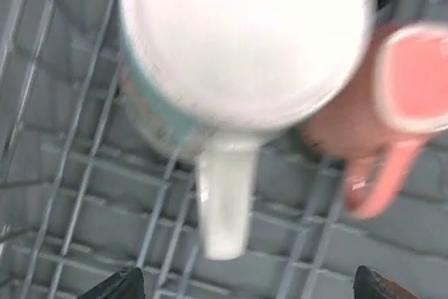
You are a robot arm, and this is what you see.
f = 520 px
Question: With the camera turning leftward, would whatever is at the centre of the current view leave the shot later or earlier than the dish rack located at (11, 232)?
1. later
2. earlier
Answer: 2

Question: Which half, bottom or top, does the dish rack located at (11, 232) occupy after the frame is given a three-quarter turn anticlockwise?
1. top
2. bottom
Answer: 1

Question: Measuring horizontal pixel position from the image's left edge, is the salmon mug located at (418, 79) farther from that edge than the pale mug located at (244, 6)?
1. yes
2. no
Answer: 1

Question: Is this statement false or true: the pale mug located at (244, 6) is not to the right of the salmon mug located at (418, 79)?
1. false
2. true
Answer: 2

